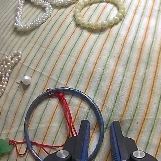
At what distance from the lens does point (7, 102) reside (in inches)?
5.64

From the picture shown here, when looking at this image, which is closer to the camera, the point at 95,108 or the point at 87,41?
the point at 95,108

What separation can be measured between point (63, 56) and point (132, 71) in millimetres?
69

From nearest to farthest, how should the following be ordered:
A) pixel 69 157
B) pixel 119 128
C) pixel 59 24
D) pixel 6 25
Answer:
pixel 69 157, pixel 119 128, pixel 59 24, pixel 6 25

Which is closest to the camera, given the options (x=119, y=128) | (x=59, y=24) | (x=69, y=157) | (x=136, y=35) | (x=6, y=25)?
(x=69, y=157)

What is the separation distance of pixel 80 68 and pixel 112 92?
0.04 m

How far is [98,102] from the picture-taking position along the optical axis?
5.06 inches

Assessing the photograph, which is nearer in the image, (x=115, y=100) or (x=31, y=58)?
(x=115, y=100)

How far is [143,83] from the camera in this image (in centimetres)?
12.7

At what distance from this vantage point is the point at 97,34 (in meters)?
0.16

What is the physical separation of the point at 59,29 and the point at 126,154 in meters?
0.14

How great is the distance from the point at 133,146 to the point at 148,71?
7.4 centimetres

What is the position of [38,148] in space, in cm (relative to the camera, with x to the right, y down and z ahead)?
(-3.7, 5.8, 12.1)

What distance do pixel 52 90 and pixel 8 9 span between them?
165 millimetres

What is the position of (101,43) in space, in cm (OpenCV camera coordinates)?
(2.1, -3.7, 15.0)

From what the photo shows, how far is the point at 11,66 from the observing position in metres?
0.16

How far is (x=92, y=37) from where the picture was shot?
15.5 cm

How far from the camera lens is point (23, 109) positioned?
13.7cm

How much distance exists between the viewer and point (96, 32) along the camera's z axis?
6.23 inches

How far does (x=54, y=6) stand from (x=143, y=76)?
0.14 metres

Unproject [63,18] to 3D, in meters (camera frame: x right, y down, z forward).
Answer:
(-0.021, -0.074, 0.173)

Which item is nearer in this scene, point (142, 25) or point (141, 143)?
point (141, 143)

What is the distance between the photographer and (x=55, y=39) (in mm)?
162
